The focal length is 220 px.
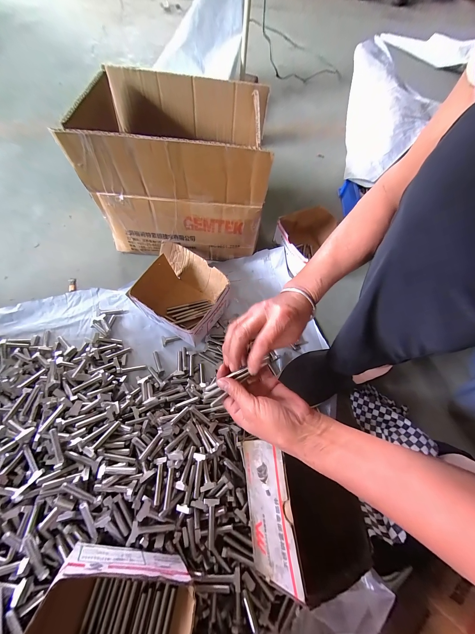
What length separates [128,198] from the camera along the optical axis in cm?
41.6

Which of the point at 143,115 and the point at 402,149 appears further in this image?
the point at 402,149

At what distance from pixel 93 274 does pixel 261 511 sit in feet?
1.806

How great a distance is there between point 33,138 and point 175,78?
643mm

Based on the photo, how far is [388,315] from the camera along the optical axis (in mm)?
215

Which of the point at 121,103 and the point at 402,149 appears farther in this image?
the point at 402,149

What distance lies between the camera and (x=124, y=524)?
0.919ft

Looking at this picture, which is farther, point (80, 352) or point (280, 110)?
point (280, 110)

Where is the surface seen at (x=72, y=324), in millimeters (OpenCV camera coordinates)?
(-358, 16, 461)

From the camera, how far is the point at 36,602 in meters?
0.244

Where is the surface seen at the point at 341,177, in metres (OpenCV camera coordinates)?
(0.362, -0.490, 0.771)

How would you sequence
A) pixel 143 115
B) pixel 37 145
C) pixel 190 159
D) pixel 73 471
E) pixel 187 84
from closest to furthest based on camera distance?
pixel 73 471, pixel 190 159, pixel 187 84, pixel 143 115, pixel 37 145

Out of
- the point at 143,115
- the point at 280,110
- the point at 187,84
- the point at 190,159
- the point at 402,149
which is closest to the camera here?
the point at 190,159

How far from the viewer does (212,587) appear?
0.269 m

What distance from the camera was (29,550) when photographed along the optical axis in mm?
256

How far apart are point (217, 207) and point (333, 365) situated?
0.357m

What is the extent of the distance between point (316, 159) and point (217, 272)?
2.335 feet

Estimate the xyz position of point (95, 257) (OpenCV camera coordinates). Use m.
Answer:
(-0.353, -0.146, 0.530)

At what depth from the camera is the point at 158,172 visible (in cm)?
37.1

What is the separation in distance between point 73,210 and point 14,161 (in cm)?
32.8

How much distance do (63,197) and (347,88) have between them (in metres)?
1.426

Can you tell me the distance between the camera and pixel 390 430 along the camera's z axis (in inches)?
14.81

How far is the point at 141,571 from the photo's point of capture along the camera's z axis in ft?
0.708
